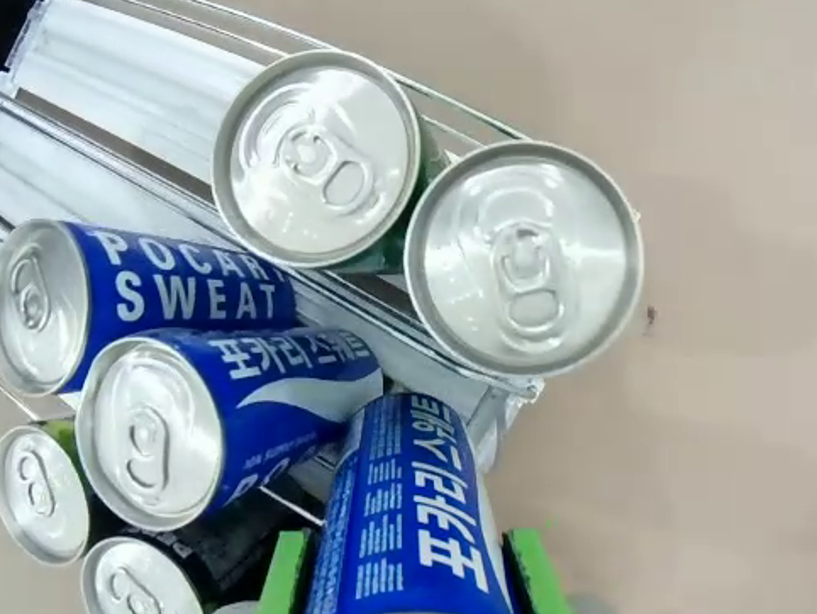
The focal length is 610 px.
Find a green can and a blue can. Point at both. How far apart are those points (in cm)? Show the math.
Green can: at (326, 151), depth: about 13.5 cm
Blue can: at (194, 416), depth: about 14.5 cm
Gap in the image plane: about 7.1 cm
Depth gap = 14.5 - 13.5 = 1.0 cm
Straight-line distance = sqrt(gap in the image plane^2 + depth gap^2) = sqrt(7.1^2 + 1.0^2) = 7.2 cm
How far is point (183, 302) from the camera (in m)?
0.191
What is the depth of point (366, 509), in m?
0.137
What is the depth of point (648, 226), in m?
0.256
